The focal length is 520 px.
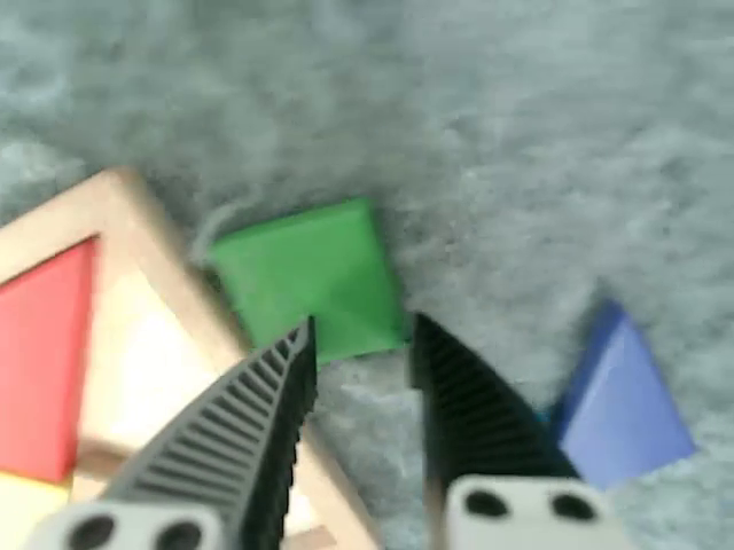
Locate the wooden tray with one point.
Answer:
(146, 234)

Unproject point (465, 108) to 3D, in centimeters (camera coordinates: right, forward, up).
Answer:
(2.1, 10.7, 3.5)

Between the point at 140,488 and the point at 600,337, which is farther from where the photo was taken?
the point at 600,337

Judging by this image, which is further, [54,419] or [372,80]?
[54,419]

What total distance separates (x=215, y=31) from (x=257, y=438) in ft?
0.253

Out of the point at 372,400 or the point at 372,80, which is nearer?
the point at 372,80

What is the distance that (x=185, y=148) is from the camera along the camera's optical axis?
4.34 inches

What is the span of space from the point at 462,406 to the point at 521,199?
4.8 centimetres

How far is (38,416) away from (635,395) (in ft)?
0.471

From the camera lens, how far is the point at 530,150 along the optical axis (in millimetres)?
110

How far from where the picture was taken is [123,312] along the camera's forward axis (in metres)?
0.121

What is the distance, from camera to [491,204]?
115 mm

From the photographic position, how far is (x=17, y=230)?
10.8 cm

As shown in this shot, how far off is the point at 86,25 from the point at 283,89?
3.9 centimetres

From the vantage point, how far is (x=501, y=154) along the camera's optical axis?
0.110 metres

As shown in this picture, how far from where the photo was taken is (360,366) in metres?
0.130

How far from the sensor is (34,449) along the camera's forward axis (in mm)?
129

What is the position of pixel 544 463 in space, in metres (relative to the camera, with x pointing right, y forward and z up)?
(0.028, 0.081, -0.029)
